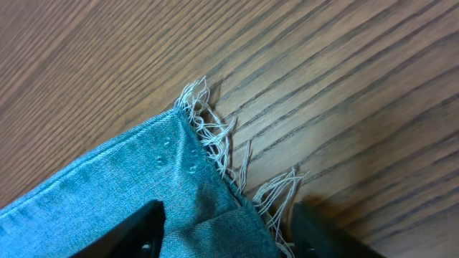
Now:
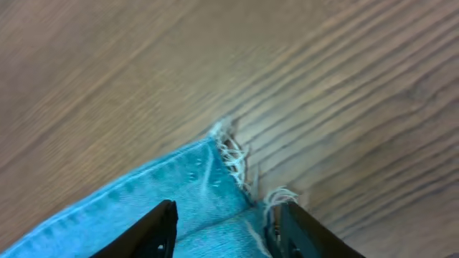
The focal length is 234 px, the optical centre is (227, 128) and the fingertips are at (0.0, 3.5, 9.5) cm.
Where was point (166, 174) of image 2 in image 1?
[126, 158]
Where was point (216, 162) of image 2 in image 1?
[189, 140]
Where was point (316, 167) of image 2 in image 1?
[330, 143]
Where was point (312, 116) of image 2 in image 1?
[323, 73]
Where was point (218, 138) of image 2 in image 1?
[190, 108]
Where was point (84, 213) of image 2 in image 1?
[36, 207]
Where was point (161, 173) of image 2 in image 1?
[120, 157]
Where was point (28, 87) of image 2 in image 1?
out of view
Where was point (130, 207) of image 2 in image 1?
[89, 200]
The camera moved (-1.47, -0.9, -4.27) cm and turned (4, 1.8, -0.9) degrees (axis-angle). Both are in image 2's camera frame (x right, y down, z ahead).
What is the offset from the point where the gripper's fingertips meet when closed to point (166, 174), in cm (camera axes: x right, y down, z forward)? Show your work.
Match in image 1: (126, 158)
Lens distortion: small
Corrected for the turn = (126, 158) rotated by (-4, -1.8, 0.9) degrees = (115, 174)
Parallax in x = 115 - 166 = -51 px
Pixels from centre = 115 - 227 = -112 px
Depth = (focal length × move right - pixels from centre × move ahead) / parallax = (234 × (-1.47) - (-112) × (-4.27)) / (-51) = (-343.98 - 478.24) / (-51) = -822.22 / (-51) = 16.1 cm
Right of the camera = (x - centre x) × depth / focal length = (166 - 227) × 16.1 / 234 = -4.2 cm
Down from the camera = (y - centre y) × depth / focal length = (174 - 128) × 16.1 / 234 = 3.2 cm
From the fingertips = (right, down, depth) - fingertips = (-4.2, 3.2, 16.1) - (0.0, 3.5, 9.5) = (-4.2, -0.3, 6.6) cm
If I closed now, would that point be between the fingertips? no
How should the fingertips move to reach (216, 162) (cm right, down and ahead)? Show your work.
Match in image 1: (189, 140)
Lens distortion: small
Corrected for the turn = (189, 140) rotated by (-4, -1.8, 0.9) degrees = (181, 156)
Parallax in x = 181 - 216 = -35 px
Pixels from centre = 181 - 227 = -46 px
Depth = (focal length × move right - pixels from centre × move ahead) / parallax = (234 × (-1.47) - (-46) × (-4.27)) / (-35) = (-343.98 - 196.42) / (-35) = -540.4 / (-35) = 15.4 cm
Right of the camera = (x - centre x) × depth / focal length = (216 - 227) × 15.4 / 234 = -0.7 cm
Down from the camera = (y - centre y) × depth / focal length = (162 - 128) × 15.4 / 234 = 2.2 cm
From the fingertips = (right, down, depth) - fingertips = (-0.7, 2.2, 15.4) - (0.0, 3.5, 9.5) = (-0.7, -1.3, 5.9) cm
If I closed now, would that point be between the fingertips? no
